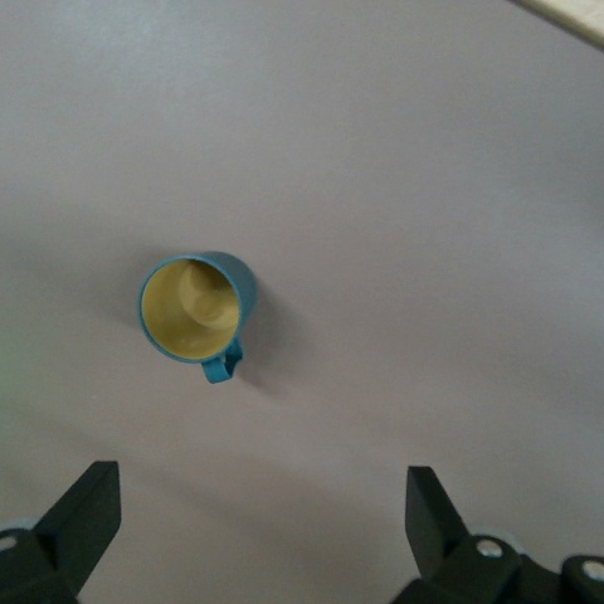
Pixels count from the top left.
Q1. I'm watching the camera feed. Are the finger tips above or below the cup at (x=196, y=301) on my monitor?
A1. Below.

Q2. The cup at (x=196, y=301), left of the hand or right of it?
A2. Left!

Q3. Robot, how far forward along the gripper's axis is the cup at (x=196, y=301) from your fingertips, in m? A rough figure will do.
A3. Approx. 0.30 metres.

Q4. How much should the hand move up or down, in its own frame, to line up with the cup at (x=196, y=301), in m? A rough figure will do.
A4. Up by 0.04 metres.

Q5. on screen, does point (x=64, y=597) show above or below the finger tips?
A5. Below.

